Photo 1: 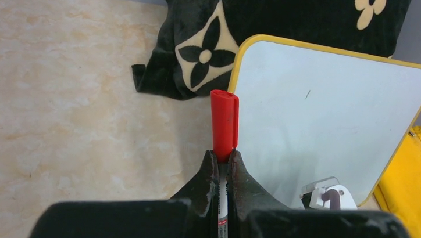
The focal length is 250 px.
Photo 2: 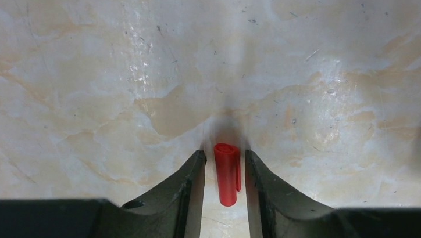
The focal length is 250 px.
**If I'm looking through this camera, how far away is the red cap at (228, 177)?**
14.9 cm

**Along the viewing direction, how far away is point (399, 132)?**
13.3 cm

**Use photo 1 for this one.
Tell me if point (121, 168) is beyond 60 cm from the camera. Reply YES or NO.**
NO

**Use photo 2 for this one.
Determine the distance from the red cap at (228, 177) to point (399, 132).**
10.0 cm

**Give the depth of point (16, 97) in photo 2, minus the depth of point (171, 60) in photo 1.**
-31.2 cm

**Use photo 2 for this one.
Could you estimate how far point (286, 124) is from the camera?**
13.9 cm

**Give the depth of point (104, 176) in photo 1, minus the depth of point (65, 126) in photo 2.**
20.7 cm

